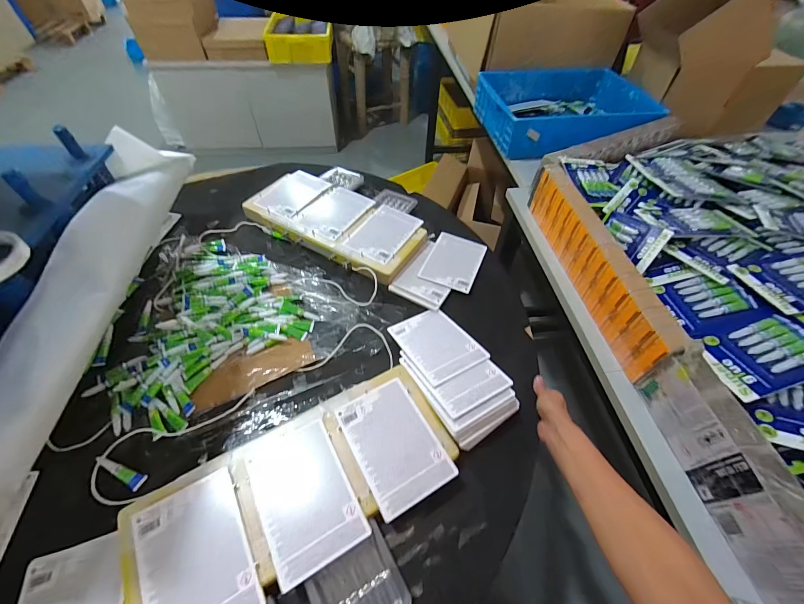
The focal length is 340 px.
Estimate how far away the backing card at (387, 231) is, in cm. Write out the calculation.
Edges: (400, 210), (359, 258)
True span ≈ 14.2 cm
Span in pixels = √((400 − 359)² + (258 − 210)²) = 63 px
Distance from the camera = focal length × true span / span in pixels = 340 × 14.2 / 63 = 76.6 cm
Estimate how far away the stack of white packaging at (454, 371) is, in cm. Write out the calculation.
Edges: (417, 314), (496, 428)
True span ≈ 23.8 cm
Span in pixels = √((496 − 417)² + (428 − 314)²) = 139 px
Distance from the camera = focal length × true span / span in pixels = 340 × 23.8 / 139 = 58.2 cm
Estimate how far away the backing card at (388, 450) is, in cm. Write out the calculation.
Edges: (358, 396), (425, 498)
True span ≈ 17.8 cm
Span in pixels = √((425 − 358)² + (498 − 396)²) = 122 px
Distance from the camera = focal length × true span / span in pixels = 340 × 17.8 / 122 = 49.6 cm
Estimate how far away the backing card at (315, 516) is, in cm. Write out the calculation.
Edges: (270, 437), (328, 564)
True span ≈ 18.5 cm
Span in pixels = √((328 − 270)² + (564 − 437)²) = 140 px
Distance from the camera = focal length × true span / span in pixels = 340 × 18.5 / 140 = 44.9 cm
